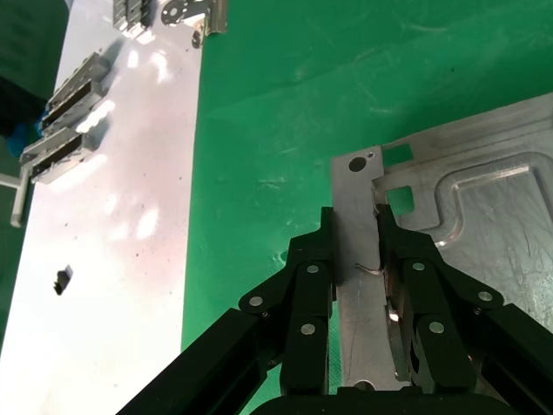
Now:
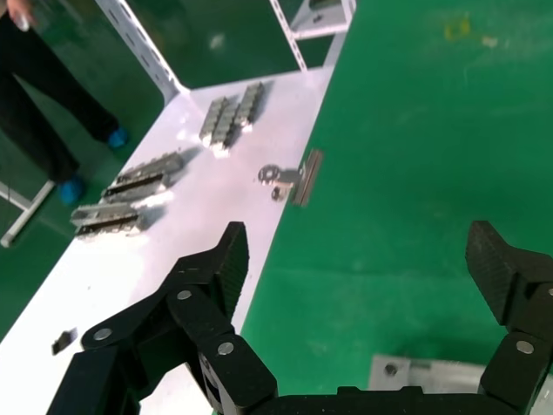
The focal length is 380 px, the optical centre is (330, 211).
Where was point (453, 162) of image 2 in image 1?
out of view
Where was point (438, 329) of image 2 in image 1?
[410, 106]
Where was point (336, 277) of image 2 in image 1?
[277, 96]
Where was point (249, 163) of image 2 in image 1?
[176, 34]
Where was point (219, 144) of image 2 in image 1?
[137, 26]
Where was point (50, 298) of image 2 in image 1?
[36, 246]
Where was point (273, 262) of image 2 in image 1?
[204, 107]
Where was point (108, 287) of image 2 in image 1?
[82, 216]
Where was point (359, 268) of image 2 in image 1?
[301, 75]
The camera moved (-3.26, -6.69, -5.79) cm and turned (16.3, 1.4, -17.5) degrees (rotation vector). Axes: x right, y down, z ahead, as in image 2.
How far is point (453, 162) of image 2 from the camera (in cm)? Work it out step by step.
Same point in image 1: out of view, so can't triangulate
Estimated depth ~ 35.9 cm
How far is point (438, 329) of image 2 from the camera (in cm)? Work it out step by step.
Same point in image 1: (410, 106)
Lens distortion: small
Corrected for the turn = (410, 106) rotated by (-16.3, -1.4, 17.5) degrees = (409, 242)
Disparity in y = 242 - 329 = -87 px
Pixels from centre = 242 - 211 = 31 px
Depth = (focal length * move down - pixels from centre * move ahead) / disparity = (380 * (-6.69) - 31 * (-5.79)) / (-87) = (-2542.2 - (-179.49)) / (-87) = -2362.71 / (-87) = 27.2 cm
